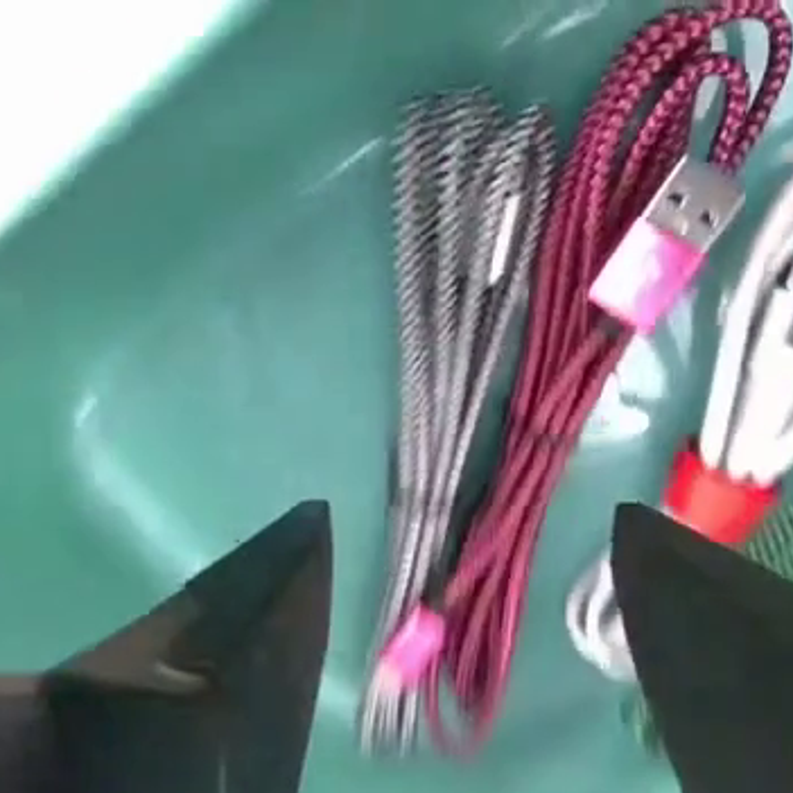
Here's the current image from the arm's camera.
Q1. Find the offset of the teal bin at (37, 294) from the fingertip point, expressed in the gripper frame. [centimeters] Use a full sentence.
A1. From the current fingertip position, the teal bin at (37, 294) is reached by moving 9.8 cm left, 2.4 cm up and 6.7 cm forward.

